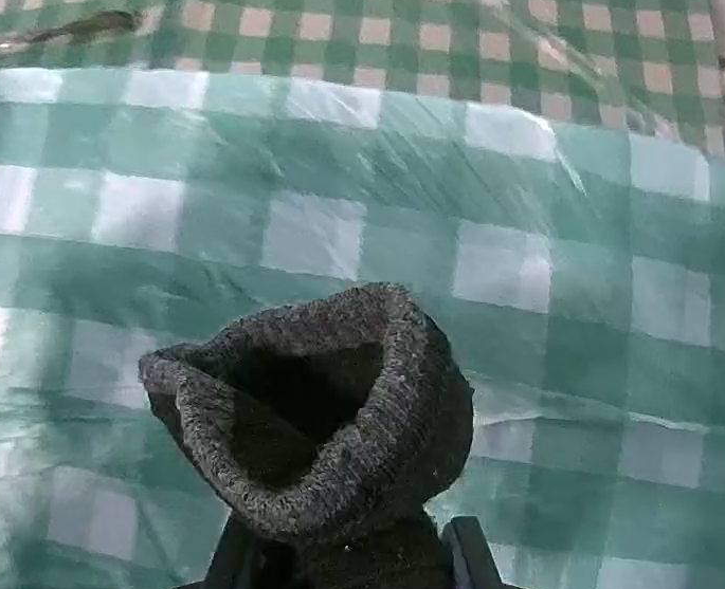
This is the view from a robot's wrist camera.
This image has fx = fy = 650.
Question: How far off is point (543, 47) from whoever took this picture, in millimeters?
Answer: The depth is 616 mm.

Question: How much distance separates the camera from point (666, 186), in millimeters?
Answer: It's 238 mm away.

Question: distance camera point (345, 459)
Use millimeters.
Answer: 81 mm or so.

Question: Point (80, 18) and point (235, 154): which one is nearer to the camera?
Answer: Point (235, 154) is closest.

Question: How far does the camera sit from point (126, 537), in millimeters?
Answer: About 216 mm from the camera.

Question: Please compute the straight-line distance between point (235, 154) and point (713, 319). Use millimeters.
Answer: I get 195 mm.

